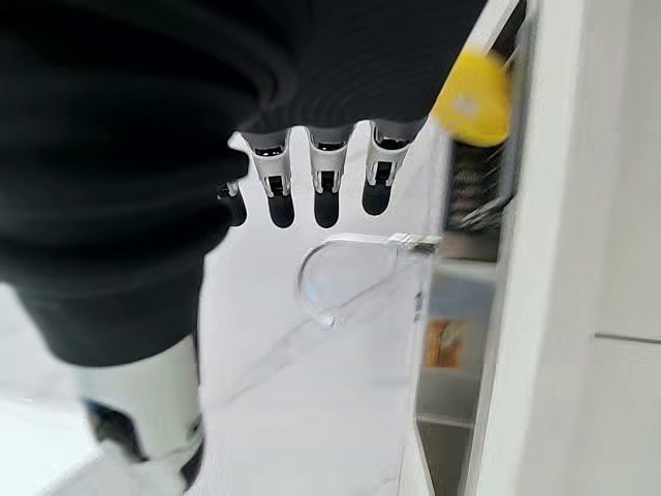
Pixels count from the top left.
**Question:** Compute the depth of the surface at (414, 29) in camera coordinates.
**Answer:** 67 millimetres

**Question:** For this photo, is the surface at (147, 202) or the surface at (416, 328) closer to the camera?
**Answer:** the surface at (147, 202)

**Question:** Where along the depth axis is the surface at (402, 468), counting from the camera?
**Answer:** 741 millimetres

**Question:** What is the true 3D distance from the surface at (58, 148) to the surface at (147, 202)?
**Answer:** 13 millimetres

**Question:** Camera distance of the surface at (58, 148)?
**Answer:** 44 millimetres

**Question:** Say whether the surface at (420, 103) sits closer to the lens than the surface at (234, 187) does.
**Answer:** yes

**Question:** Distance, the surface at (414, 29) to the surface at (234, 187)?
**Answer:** 111 millimetres

